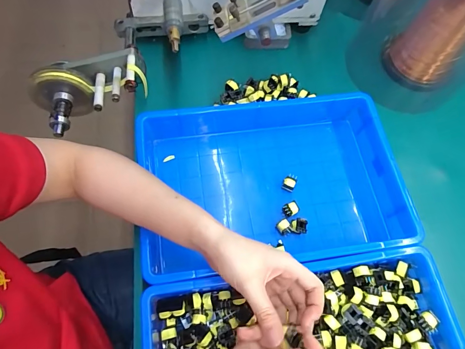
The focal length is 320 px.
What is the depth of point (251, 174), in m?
0.441
